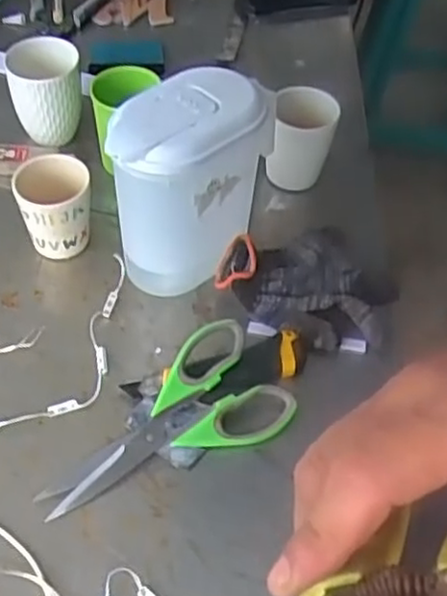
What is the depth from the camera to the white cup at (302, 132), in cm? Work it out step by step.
Edges: (311, 86), (294, 191)
Physical size parallel to the image plane ≈ 11.4 cm
Size in pixels = sqrt((311 - 294)^2 + (191 - 86)^2) = 106 px
Focal length ≈ 720 px
Depth = focal length * physical size / size in pixels = 720 * 11.4 / 106 = 77.4 cm
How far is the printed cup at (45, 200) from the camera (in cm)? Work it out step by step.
Edges: (50, 153), (51, 260)
Physical size parallel to the image plane ≈ 10.6 cm
Size in pixels = sqrt((51 - 50)^2 + (260 - 153)^2) = 107 px
Depth = focal length * physical size / size in pixels = 720 * 10.6 / 107 = 71.3 cm
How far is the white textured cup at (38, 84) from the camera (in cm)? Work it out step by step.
Edges: (43, 35), (43, 146)
Physical size parallel to the image plane ≈ 12.7 cm
Size in pixels = 146 - 35 = 111 px
Depth = focal length * physical size / size in pixels = 720 * 12.7 / 111 = 82.4 cm
